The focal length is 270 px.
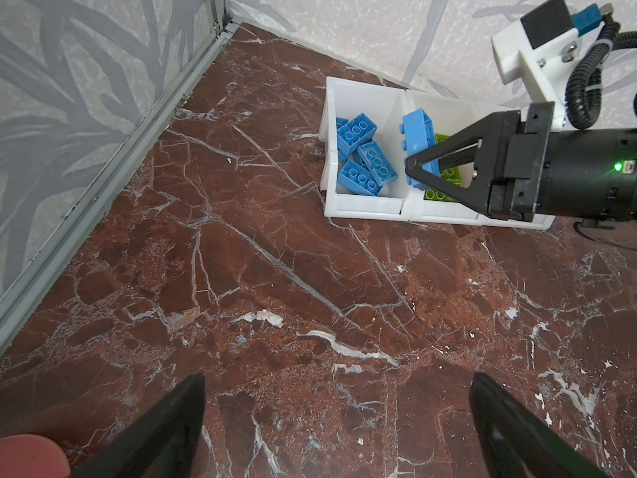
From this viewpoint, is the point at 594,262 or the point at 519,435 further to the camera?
the point at 594,262

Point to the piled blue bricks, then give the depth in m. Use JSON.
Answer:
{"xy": [359, 159], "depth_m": 0.398}

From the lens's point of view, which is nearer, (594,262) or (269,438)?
(269,438)

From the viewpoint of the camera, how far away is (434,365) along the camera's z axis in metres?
0.323

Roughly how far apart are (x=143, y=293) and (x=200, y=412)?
25.8 centimetres

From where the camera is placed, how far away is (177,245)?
333mm

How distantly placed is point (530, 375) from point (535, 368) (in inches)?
0.55

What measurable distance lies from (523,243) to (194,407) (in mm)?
503

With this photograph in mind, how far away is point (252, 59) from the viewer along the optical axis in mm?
479

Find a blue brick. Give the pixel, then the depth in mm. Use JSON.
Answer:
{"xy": [418, 136], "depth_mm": 241}

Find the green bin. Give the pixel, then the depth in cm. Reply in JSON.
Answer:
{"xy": [444, 215], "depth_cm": 37.0}

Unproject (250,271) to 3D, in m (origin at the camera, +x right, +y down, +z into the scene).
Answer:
(-0.082, 0.037, 0.334)

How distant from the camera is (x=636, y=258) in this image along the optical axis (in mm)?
447

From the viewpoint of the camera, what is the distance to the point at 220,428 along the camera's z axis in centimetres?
27.1

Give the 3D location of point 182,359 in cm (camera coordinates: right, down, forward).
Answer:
(-13.9, 11.7, 28.8)

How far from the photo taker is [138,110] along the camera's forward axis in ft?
1.447

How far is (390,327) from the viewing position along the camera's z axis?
333 mm

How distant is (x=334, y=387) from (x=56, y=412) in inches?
10.13

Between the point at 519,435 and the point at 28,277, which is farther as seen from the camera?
the point at 28,277

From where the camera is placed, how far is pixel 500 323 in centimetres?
35.8
